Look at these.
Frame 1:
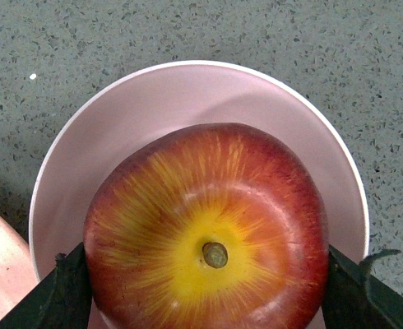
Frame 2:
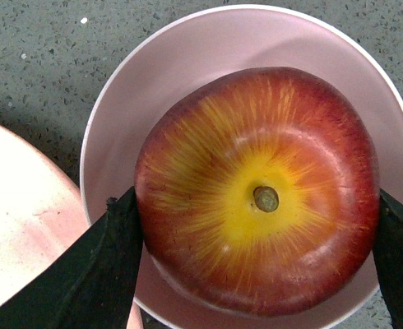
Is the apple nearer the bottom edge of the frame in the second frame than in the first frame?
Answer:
No
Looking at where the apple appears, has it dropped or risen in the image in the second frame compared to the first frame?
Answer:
Risen
